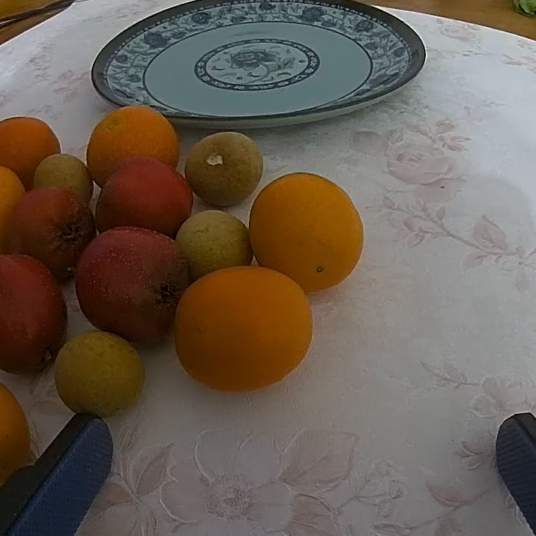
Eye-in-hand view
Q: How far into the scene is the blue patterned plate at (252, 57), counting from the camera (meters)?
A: The depth is 0.237 m.
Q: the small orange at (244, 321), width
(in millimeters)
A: roughly 33 mm
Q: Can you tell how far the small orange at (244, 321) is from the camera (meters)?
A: 0.105 m, roughly.
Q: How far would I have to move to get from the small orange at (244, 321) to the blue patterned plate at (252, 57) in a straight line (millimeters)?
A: I get 190 mm.
